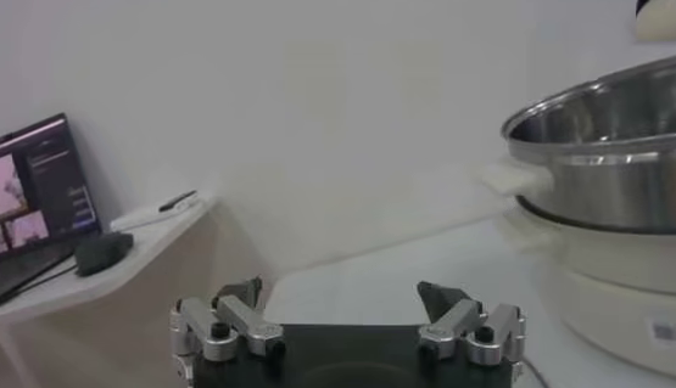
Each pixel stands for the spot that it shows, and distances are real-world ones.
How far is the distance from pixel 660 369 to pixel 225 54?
73.1cm

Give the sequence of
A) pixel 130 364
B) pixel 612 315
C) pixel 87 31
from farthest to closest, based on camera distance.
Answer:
pixel 130 364 > pixel 87 31 > pixel 612 315

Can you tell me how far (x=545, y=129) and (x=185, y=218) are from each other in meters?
0.561

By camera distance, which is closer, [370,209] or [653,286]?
[653,286]

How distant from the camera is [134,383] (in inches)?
38.34

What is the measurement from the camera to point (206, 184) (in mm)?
797

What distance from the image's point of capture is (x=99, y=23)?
729 mm

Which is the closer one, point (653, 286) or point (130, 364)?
point (653, 286)

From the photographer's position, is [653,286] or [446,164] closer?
[653,286]

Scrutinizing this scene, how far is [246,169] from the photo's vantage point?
780 mm

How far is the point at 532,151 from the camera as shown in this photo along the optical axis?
1.189 feet

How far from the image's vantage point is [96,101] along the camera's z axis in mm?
772

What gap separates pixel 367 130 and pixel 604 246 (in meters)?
0.460

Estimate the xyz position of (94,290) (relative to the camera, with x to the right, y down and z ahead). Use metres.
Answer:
(-0.299, 0.118, 0.480)

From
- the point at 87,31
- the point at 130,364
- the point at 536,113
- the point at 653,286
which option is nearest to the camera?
the point at 653,286

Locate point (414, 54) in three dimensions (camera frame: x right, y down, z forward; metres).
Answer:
(0.131, -0.240, 0.687)

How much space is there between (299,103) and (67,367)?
890 mm

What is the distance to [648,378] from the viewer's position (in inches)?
14.35

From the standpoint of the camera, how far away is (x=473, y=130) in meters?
0.713

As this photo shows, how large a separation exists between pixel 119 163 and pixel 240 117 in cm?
28.0

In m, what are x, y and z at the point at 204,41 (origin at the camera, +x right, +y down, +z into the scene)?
(-0.245, -0.278, 0.719)

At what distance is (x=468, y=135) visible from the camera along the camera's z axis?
71.6 cm

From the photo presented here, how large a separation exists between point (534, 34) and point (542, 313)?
444 millimetres
